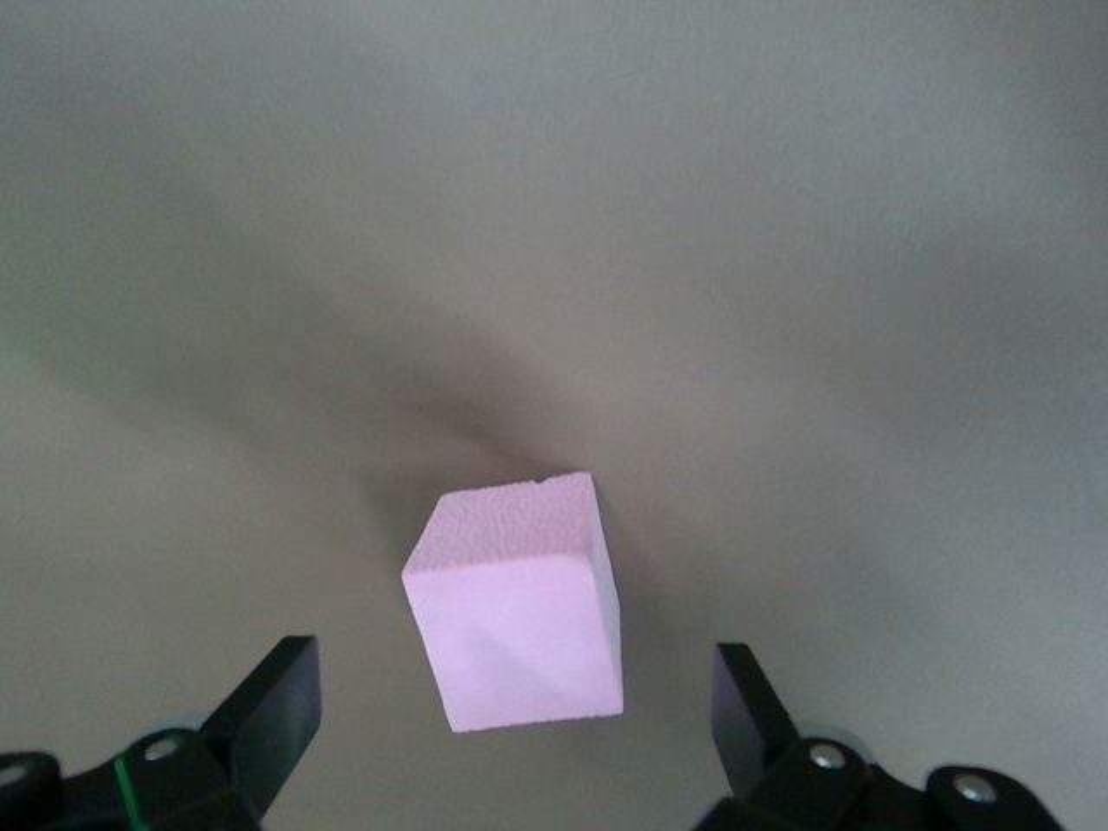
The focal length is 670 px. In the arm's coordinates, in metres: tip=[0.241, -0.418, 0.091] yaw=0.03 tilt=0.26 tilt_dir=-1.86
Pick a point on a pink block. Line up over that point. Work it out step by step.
Pink block: at (509, 587)
Where the gripper would land: (532, 601)
Gap right in the picture ~ -0.006 m
Gap up in the picture ~ 0.004 m
Picture right, in the arm's axes = (cos(yaw), sin(yaw)) = (cos(0.03), sin(0.03)) = (1.000, 0.030)
Picture up, in the arm's axes = (-sin(yaw), cos(yaw)) = (-0.030, 1.000)
Move = gap right * picture right + gap up * picture up = -0.006 * (1.000, 0.030) + 0.004 * (-0.030, 1.000) = (-0.006, 0.004) m
New position = tip + move = (0.241, -0.418) + (-0.006, 0.004) = (0.235, -0.414) m
Distance to move = sqrt((-0.006)**2 + 0.004**2) = 0.007 m
Lined up before moving (within 0.02 m)? 0.007 < 0.02, so yes
